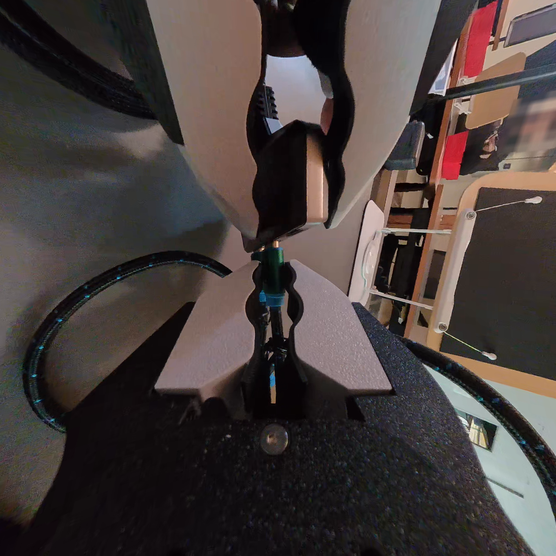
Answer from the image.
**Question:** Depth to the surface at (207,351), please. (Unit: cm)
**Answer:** The depth is 7.4 cm.

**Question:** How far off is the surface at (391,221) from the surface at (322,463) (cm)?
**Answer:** Roughly 287.9 cm.

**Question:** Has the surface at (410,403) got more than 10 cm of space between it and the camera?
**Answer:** No

